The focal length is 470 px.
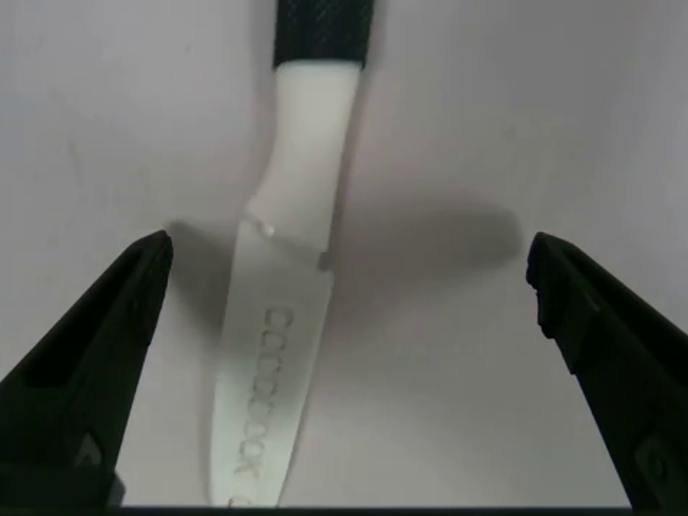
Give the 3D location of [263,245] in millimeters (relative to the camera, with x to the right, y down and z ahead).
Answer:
(-21, -3, 115)

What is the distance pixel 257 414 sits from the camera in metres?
0.129

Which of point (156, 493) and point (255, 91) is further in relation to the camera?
point (156, 493)

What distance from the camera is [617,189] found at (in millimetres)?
132

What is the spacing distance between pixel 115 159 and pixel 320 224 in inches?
2.18

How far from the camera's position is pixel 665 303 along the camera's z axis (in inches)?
5.65

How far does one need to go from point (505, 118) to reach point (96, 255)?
0.114 metres

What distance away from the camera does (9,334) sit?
4.97 inches

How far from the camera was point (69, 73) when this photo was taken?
11.0 cm

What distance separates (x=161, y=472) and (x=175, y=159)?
96 mm

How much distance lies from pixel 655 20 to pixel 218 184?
0.118m

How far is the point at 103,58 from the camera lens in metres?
0.110

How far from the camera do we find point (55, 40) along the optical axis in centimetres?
10.8

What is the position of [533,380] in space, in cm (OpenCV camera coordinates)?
(5.8, 3.8, 14.6)

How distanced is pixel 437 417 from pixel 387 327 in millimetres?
35

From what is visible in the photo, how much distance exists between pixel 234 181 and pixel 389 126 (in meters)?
0.042

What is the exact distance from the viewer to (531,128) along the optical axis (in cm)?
12.5

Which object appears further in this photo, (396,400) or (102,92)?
(396,400)

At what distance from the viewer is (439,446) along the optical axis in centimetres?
14.9

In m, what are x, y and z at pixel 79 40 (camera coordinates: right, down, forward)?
(-0.064, -0.053, 0.109)
